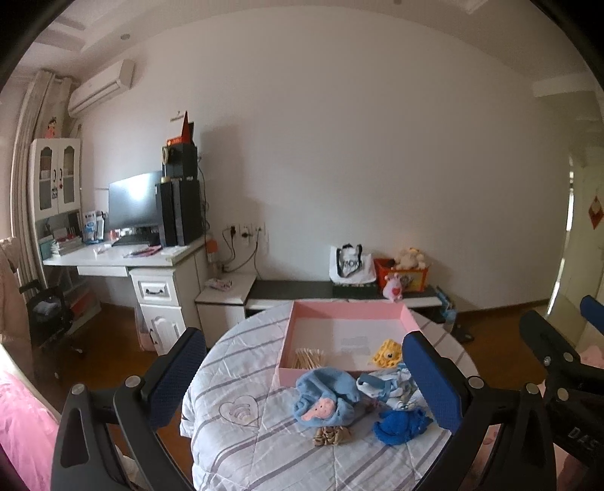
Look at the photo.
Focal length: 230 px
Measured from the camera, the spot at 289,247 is 1.70 m away.
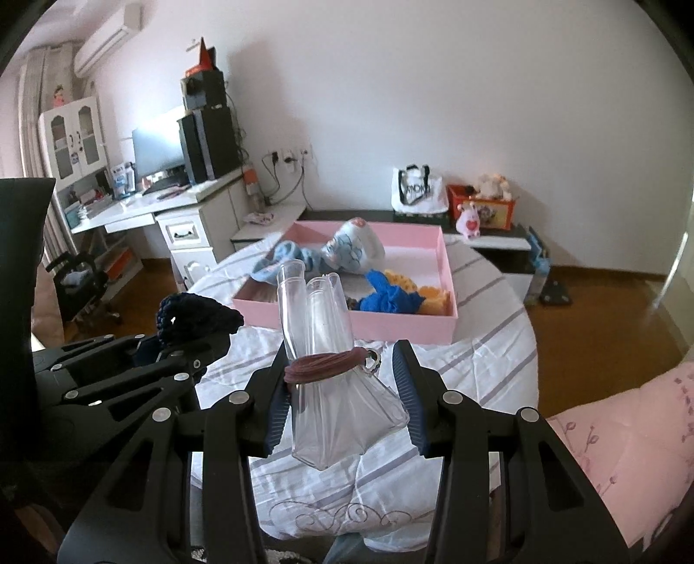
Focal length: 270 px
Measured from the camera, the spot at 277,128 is 1.37 m away.
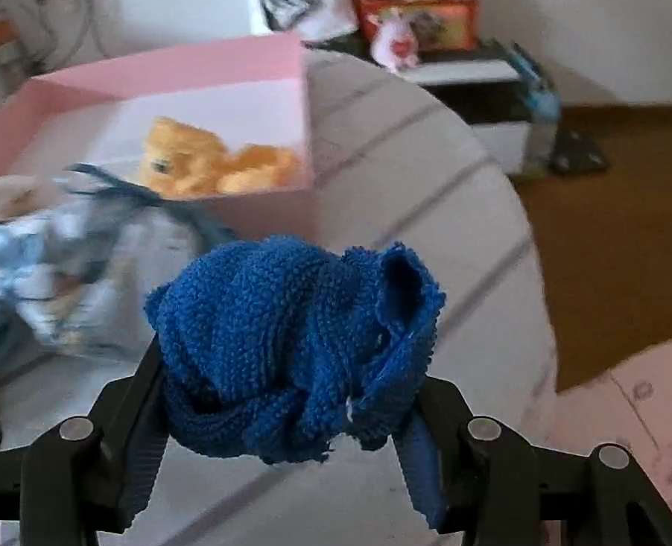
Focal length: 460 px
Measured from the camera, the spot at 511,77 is 1.21 m away.
